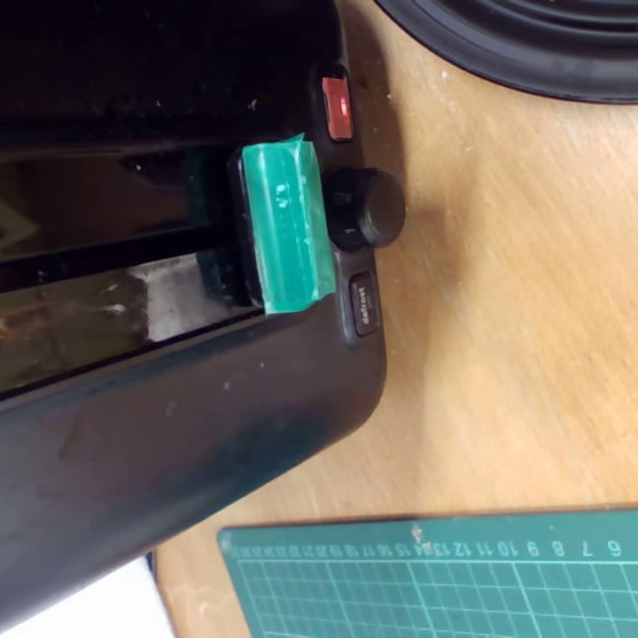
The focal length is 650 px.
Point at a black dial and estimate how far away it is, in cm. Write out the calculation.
Position in the image: (366, 209)
Edge pixels: (363, 169), (369, 247)
Size in pixels = √((369 - 363)² + (247 - 169)²) = 78 px
Actual size ≈ 3.1 cm
Depth = focal length · actual size / size in pixels = 650 · 3.1 / 78 = 25.8 cm
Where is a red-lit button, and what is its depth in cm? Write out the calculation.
Position in the image: (336, 108)
Edge pixels: (334, 77), (343, 140)
Size in pixels = √((343 - 334)² + (140 - 77)²) = 64 px
Actual size ≈ 2.5 cm
Depth = focal length · actual size / size in pixels = 650 · 2.5 / 64 = 25.4 cm
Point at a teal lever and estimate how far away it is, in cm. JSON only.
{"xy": [283, 228], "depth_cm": 23.4}
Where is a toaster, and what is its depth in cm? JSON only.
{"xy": [77, 444], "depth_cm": 19.6}
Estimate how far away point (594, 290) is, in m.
0.266
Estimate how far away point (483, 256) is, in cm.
29.7
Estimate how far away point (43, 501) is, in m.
0.191
